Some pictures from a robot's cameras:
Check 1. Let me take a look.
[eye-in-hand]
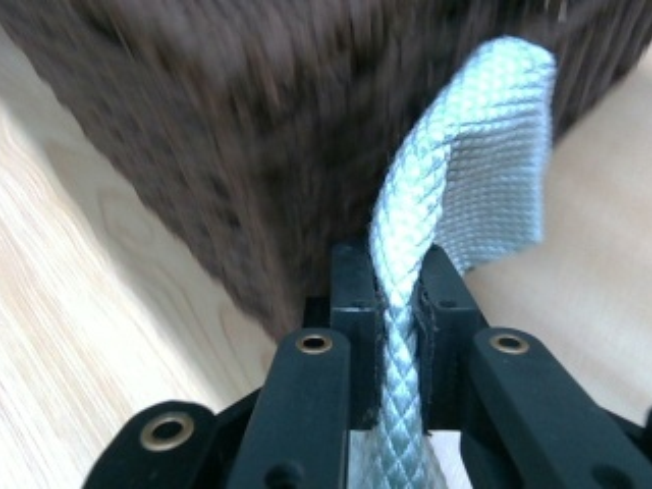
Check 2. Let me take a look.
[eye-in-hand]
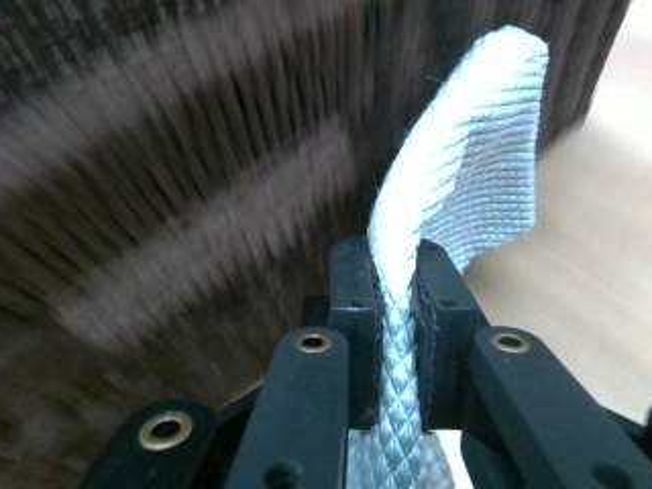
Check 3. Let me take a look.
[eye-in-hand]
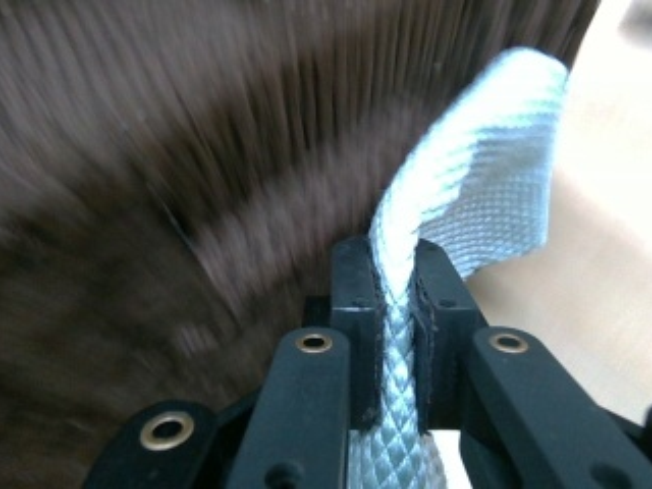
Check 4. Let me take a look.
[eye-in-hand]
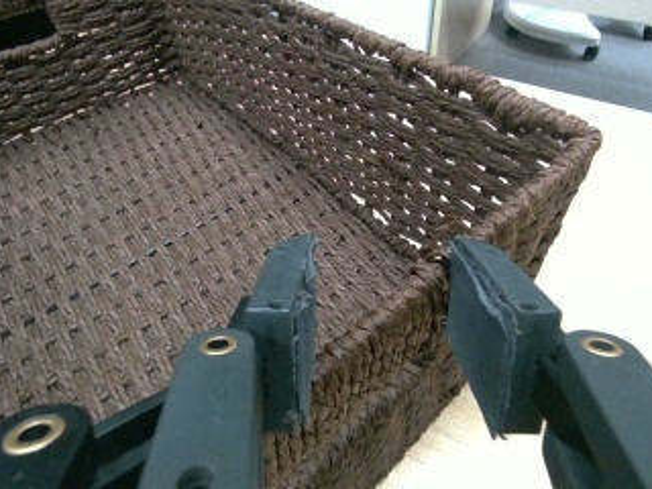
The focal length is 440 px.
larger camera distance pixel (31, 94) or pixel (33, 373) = pixel (31, 94)
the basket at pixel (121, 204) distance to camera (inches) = 12
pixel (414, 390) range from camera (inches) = 6
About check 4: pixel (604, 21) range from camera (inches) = 72
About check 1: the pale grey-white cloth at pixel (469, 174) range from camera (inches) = 4
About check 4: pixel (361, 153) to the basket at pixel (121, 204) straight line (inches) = 6
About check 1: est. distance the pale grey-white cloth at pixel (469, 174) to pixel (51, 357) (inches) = 7
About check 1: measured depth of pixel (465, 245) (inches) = 5
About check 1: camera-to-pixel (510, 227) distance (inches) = 5
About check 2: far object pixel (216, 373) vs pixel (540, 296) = pixel (540, 296)
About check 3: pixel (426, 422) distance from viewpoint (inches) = 3
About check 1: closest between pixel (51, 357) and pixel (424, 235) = pixel (424, 235)
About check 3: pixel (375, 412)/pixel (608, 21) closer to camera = pixel (375, 412)
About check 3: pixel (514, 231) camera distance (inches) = 6
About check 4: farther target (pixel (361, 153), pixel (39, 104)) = pixel (39, 104)
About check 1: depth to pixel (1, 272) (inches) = 8
